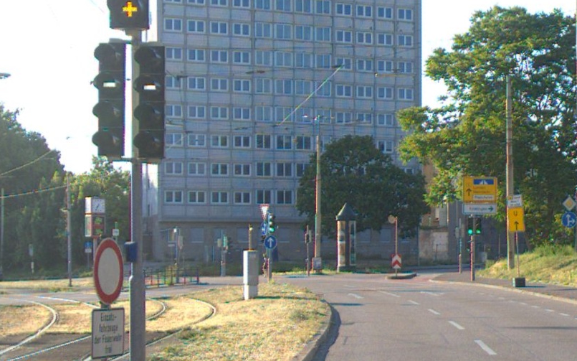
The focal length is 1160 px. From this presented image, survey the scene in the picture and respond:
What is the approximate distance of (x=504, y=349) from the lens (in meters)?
18.0

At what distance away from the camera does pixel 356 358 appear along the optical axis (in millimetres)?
17335

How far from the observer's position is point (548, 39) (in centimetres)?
7564

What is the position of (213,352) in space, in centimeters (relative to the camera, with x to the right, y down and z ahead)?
(-115, 252, 1803)

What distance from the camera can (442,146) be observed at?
250 ft

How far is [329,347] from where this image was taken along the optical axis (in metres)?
19.8

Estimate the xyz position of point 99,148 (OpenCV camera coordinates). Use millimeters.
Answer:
(-1803, -278, 11548)

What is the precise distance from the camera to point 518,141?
74.1 meters

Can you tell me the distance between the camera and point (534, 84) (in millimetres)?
76964

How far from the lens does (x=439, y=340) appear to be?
20.5 metres

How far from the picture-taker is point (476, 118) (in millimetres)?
74336
